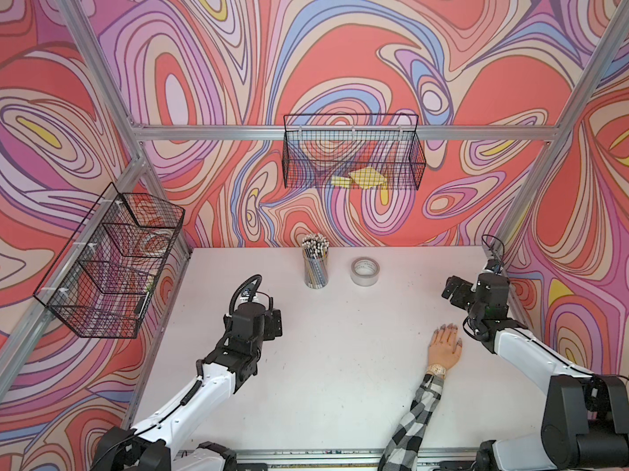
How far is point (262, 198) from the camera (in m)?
1.106
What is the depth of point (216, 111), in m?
0.891
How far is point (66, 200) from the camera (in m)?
0.699
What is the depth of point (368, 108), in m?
0.896
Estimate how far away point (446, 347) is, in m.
0.933
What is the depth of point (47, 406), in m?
0.649
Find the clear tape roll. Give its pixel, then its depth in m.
(364, 271), 1.151 m
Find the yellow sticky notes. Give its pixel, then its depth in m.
(365, 177), 0.932 m
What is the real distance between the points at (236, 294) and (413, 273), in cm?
71.6
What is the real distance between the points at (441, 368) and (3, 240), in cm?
97.3
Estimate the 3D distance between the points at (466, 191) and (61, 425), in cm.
126.1
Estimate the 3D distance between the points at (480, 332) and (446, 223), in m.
0.621
